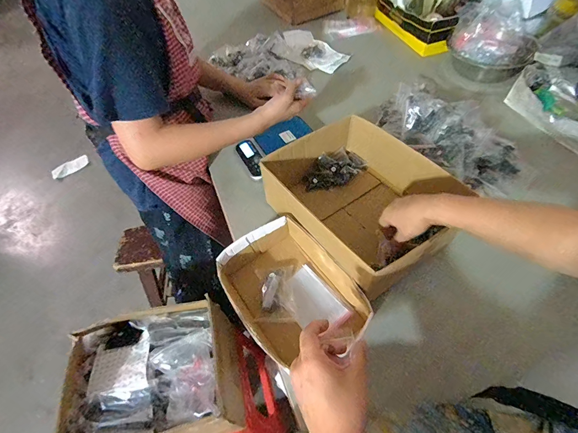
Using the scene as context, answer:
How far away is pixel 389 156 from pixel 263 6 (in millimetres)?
1226

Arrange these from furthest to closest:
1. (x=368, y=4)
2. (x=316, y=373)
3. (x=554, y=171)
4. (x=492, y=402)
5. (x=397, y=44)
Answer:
1. (x=368, y=4)
2. (x=397, y=44)
3. (x=554, y=171)
4. (x=492, y=402)
5. (x=316, y=373)

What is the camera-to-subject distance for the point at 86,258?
1981 millimetres

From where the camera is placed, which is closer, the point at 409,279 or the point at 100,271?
the point at 409,279

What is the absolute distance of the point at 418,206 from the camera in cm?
49.7

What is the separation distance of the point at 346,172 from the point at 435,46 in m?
0.650

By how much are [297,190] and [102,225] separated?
75.78 inches

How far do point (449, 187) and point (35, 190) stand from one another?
2.751 m

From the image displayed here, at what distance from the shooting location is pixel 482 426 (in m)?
0.402

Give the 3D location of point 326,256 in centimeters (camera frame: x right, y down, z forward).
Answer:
(6.6, 7.1, 56.0)

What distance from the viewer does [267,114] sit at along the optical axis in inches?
25.56

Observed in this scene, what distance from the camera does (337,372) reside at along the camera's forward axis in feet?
1.070

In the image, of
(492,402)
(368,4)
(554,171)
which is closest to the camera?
(492,402)

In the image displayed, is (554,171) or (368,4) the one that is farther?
(368,4)

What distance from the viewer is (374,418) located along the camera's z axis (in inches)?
15.54

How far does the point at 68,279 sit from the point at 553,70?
234.5 centimetres

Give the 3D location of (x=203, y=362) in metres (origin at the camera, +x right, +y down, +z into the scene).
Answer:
(-0.177, 0.303, 0.653)

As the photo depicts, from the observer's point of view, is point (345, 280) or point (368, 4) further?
point (368, 4)

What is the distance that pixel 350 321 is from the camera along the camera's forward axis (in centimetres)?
54.5

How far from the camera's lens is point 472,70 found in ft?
3.112

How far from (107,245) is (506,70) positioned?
89.52 inches

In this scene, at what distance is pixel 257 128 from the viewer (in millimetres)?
657

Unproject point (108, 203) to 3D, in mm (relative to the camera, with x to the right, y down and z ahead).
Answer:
(-1246, -93, 2173)
